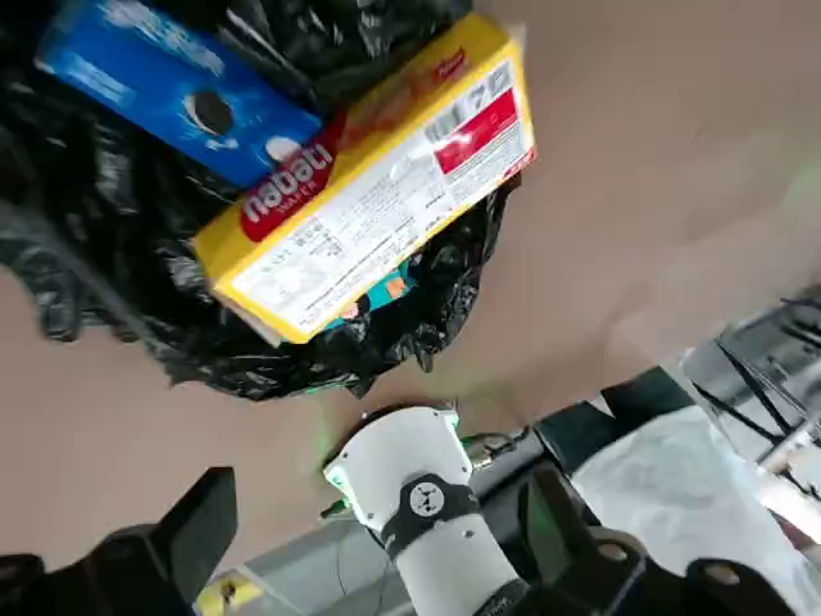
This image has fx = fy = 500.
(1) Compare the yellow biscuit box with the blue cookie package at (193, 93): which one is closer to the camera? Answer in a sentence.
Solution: Between the yellow biscuit box and the blue cookie package at (193, 93), the one that comes first in depth is the blue cookie package.
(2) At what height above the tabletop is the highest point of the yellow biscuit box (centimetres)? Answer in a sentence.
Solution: Measured up from the tabletop, the highest point of the yellow biscuit box is at 9.9 cm.
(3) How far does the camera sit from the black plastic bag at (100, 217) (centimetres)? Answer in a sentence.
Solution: From the lens, the black plastic bag at (100, 217) is about 27.2 cm away.
